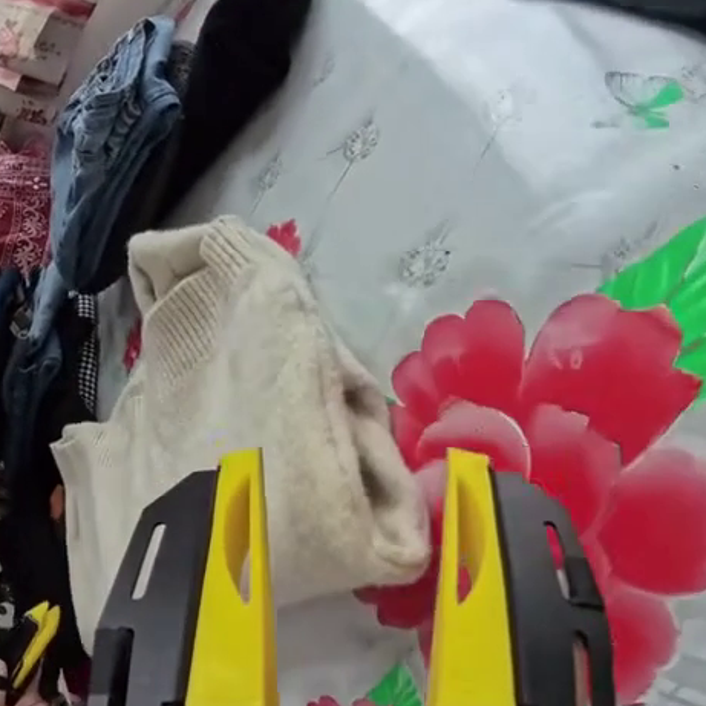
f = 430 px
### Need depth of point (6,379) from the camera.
54.9 cm

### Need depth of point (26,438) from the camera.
59.0 cm

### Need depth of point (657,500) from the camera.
13.3 cm

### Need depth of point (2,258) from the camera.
98.1 cm

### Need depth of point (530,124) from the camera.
21.8 cm

